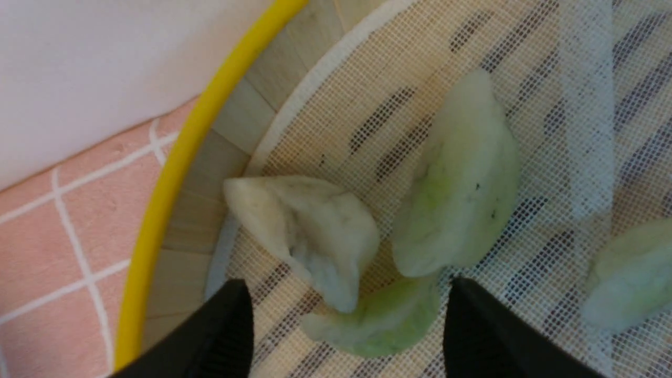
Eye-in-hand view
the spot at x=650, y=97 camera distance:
5.5 inches
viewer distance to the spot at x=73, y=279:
7.4 inches
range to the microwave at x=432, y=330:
Not in view
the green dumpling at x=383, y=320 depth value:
5.4 inches
